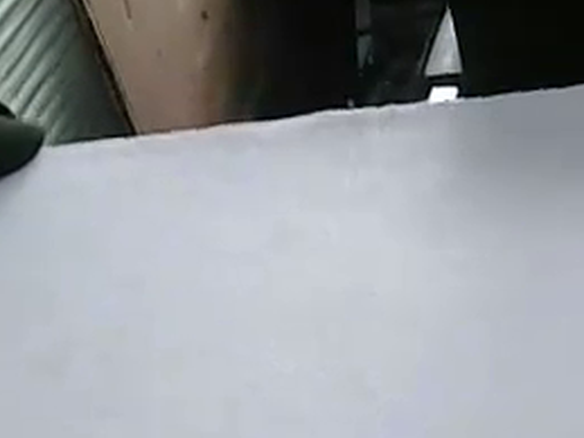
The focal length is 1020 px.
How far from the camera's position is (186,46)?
133.0cm

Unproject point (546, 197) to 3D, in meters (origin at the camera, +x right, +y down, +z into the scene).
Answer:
(0.103, -0.008, 0.417)

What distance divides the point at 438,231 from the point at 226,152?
0.435ft

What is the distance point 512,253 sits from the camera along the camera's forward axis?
394 millimetres

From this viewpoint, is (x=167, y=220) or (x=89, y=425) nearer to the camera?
(x=89, y=425)

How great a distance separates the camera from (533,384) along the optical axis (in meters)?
0.34

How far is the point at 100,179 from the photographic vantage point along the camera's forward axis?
518 mm

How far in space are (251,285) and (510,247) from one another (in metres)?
0.10

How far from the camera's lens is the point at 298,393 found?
36.0 centimetres

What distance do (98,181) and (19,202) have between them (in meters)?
0.04

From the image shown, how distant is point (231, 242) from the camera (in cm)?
44.5

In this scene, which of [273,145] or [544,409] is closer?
[544,409]

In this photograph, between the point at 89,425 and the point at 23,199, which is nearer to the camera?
the point at 89,425

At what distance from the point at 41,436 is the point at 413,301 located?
0.15m

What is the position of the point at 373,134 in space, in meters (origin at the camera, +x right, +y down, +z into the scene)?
(0.038, -0.039, 0.484)

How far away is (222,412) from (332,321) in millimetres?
57

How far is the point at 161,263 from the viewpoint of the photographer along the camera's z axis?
0.45 m

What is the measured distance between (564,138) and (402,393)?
0.16 m

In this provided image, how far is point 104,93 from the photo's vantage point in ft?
4.00

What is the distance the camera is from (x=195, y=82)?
1.34 metres

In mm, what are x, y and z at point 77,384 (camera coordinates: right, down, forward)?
(-85, 65, 395)
